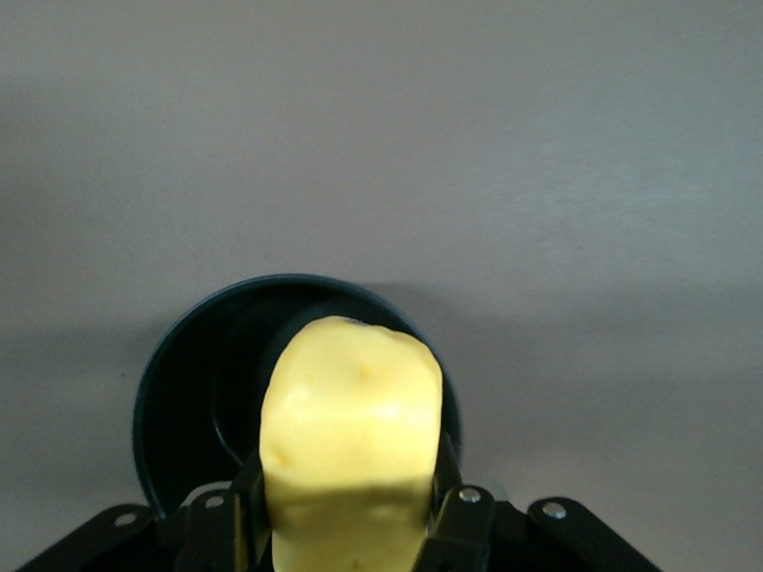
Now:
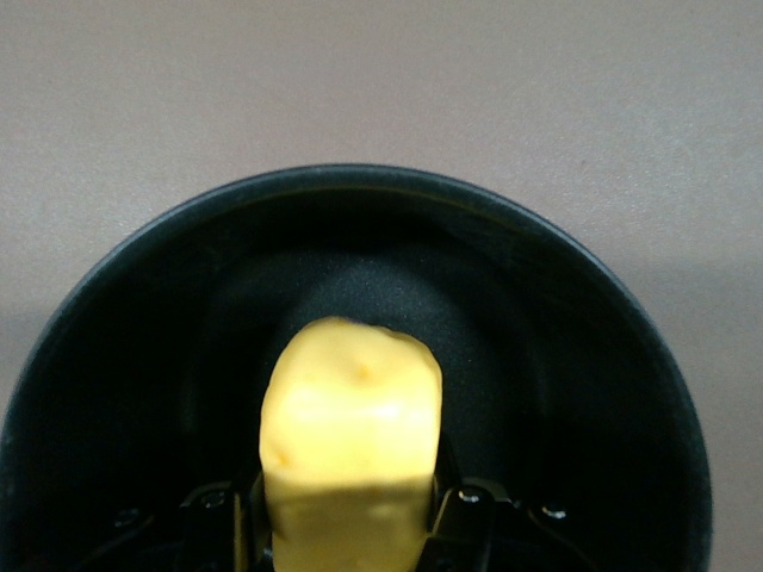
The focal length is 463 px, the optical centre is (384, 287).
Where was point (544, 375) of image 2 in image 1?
hidden
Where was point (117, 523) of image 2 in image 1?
on the gripper
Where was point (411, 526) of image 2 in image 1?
moved
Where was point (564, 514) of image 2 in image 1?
on the gripper
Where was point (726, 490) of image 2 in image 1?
[543, 446]
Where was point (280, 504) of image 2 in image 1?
moved
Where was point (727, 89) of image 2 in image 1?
[539, 201]
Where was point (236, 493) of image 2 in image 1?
on the gripper
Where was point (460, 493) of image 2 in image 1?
on the gripper
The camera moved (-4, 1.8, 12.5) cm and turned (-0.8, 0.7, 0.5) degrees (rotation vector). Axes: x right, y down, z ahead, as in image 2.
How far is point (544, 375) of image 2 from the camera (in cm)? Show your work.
In image 1: hidden, so can't triangulate
Depth ≈ 18.6 cm
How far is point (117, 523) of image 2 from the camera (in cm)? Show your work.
In image 1: it moves with the camera, so can't triangulate
Depth ≈ 10.3 cm
